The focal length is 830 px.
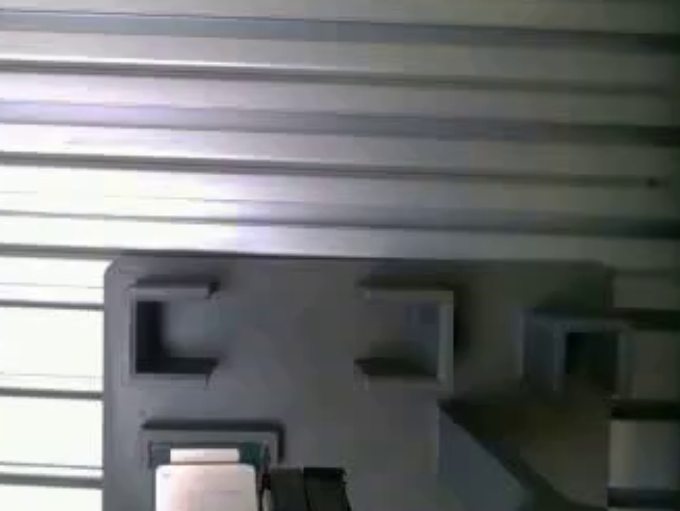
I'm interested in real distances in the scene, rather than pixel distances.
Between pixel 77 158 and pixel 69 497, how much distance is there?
0.149 metres

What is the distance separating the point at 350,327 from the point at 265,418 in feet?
0.175

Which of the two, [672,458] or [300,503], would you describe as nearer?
[300,503]

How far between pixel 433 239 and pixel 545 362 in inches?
2.71

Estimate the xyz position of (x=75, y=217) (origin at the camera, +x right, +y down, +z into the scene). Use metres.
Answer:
(-0.115, -0.017, 0.346)

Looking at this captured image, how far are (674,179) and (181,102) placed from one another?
21.4 cm

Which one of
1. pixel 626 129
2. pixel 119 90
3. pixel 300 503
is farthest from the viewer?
pixel 626 129

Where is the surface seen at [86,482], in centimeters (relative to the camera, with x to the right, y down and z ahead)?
(-11.2, 10.0, 35.1)

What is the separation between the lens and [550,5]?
14.24 inches

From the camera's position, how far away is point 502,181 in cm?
36.4

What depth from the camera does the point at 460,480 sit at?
1.047 ft

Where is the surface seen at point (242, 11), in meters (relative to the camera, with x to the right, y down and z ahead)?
(-0.042, -0.105, 0.349)

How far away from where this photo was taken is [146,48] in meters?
0.345

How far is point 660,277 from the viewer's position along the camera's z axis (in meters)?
0.372

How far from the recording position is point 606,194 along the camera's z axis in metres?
0.368

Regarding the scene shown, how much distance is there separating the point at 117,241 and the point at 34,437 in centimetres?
9.4

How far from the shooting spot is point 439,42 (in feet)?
1.175

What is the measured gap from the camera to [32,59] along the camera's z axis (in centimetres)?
34.2

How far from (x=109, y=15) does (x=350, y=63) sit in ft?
0.347

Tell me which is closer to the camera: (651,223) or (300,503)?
(300,503)

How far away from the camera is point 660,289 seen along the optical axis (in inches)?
14.67

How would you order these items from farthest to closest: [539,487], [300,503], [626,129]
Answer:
[626,129] > [539,487] > [300,503]

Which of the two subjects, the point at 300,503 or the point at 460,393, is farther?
the point at 460,393
